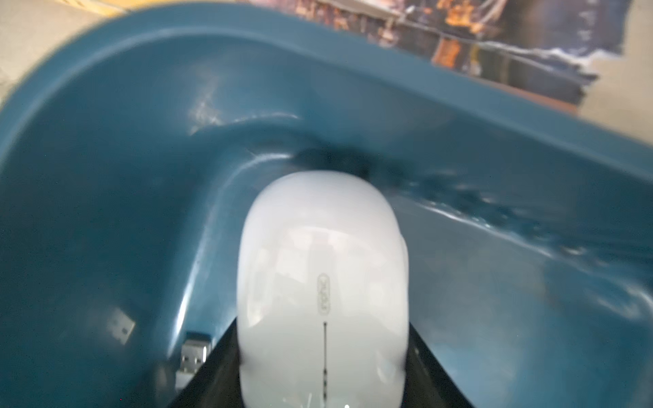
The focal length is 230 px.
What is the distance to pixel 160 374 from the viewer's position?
10.6 cm

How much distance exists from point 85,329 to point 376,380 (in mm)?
90

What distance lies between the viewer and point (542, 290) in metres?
0.106

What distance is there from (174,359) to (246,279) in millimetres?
77

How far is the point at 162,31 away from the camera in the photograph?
0.045 m

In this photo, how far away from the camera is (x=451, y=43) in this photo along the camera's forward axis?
8.8cm

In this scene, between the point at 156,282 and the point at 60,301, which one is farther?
the point at 156,282

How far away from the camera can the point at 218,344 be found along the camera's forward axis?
66 mm

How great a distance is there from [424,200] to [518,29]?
0.068 metres

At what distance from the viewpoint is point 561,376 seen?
0.356 feet

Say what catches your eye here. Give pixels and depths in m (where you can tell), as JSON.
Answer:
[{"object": "USB receiver", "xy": [192, 356], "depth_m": 0.108}, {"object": "glossy white mouse", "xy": [318, 247]}]

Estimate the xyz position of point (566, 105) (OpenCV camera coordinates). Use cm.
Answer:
(9.5, -3.5, 8.9)

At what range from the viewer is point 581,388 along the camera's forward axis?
109 millimetres

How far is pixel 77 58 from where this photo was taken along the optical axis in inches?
1.77

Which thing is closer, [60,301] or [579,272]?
[60,301]

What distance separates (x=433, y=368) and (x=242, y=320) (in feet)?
0.178

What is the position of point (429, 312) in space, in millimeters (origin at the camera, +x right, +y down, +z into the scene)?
(50, 48, 108)

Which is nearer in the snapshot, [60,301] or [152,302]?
[60,301]
